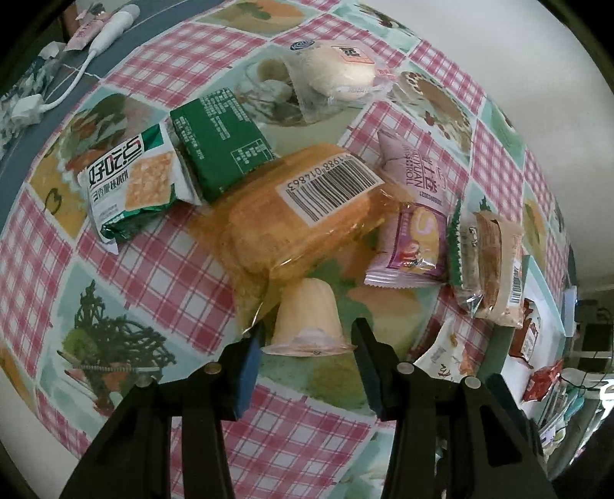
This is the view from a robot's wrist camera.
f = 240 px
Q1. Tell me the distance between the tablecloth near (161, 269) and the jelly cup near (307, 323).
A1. 8.8 cm

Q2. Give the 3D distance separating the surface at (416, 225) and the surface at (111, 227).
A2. 16.8 cm

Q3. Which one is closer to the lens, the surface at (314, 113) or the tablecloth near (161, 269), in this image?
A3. the tablecloth near (161, 269)

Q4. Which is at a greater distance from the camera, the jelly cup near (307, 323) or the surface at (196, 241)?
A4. the surface at (196, 241)

